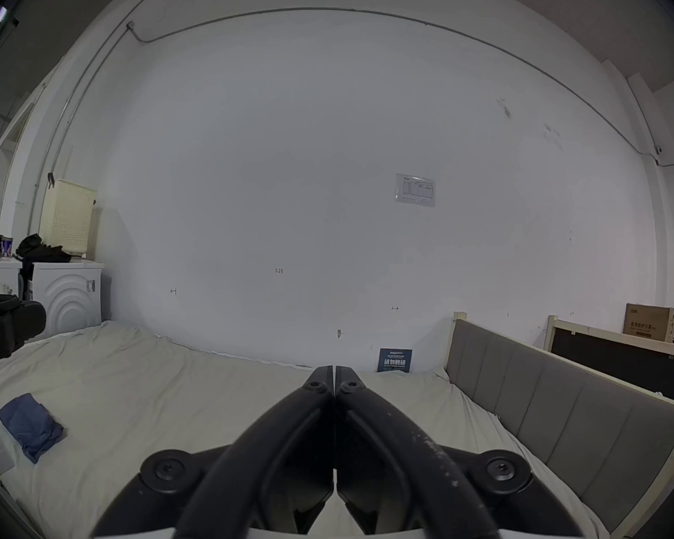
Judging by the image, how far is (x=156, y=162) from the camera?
1.192 metres

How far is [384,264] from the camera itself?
121.4 centimetres

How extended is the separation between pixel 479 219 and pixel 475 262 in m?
0.256

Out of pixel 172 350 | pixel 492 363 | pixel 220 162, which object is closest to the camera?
pixel 492 363

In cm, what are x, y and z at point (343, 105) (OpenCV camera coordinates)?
(4.0, -96.6, 120.6)

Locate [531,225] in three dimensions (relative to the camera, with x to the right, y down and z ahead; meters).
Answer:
(1.275, -0.285, 1.221)

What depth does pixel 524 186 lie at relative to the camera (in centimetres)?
122.3

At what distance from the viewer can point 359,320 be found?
1211 mm

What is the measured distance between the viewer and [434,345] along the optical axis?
1.212 meters

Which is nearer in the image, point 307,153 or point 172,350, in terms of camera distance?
point 172,350

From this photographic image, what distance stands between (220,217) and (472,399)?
148.9 centimetres

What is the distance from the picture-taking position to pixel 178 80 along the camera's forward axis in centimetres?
118.2

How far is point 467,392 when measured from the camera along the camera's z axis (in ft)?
2.715

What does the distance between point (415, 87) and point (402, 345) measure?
1598 mm

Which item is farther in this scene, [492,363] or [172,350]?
[172,350]

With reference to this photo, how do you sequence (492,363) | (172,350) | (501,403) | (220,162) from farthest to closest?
(220,162)
(172,350)
(492,363)
(501,403)

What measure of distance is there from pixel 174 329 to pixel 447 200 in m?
1.750

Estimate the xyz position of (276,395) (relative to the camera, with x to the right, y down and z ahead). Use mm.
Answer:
(-225, 472, 800)

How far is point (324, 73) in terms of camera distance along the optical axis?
1203mm

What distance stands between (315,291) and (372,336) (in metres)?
0.375

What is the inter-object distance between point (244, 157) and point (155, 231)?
0.722 meters

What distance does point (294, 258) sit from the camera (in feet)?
3.961

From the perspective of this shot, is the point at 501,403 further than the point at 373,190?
No
